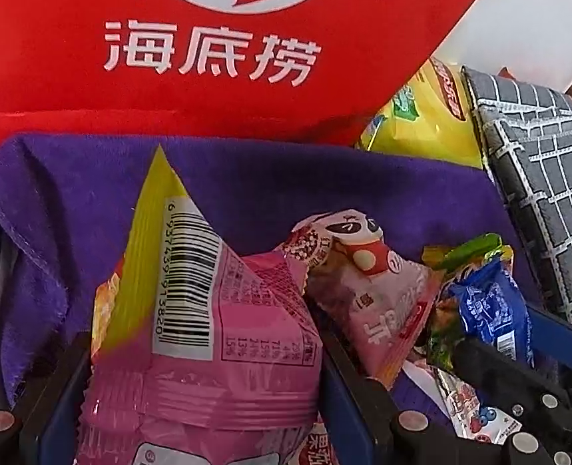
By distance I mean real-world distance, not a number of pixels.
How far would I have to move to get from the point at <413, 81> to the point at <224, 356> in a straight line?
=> 10.8 inches
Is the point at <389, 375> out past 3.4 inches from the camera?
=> yep
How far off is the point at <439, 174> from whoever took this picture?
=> 11.1 inches
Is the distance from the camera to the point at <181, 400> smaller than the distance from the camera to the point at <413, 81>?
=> yep
